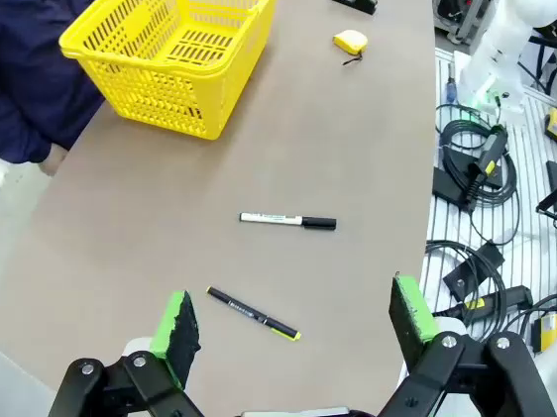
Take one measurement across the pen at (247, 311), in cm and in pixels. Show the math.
Physical size ~ 13.3 cm
Edge pixels: (207, 290), (299, 338)
Size in pixels = sqrt((299 - 207)**2 + (338 - 290)**2) = 104 px
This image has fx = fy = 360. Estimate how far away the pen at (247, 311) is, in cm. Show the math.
Depth = focal length * physical size / size in pixels = 360 * 13.3 / 104 = 46.0 cm
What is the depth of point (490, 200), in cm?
68.5
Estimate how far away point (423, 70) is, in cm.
68.5
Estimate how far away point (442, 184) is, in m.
0.703
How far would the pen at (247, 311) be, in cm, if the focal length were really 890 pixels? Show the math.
Depth = focal length * physical size / size in pixels = 890 * 13.3 / 104 = 113.8 cm
